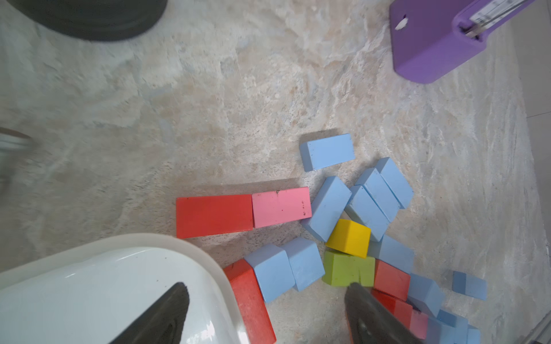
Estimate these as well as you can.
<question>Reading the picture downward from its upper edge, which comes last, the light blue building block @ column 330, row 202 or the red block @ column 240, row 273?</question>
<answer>the red block</answer>
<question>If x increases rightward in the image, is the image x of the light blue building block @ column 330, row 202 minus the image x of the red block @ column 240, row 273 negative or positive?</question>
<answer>positive</answer>
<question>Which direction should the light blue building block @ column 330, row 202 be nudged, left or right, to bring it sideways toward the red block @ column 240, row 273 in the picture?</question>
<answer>left</answer>
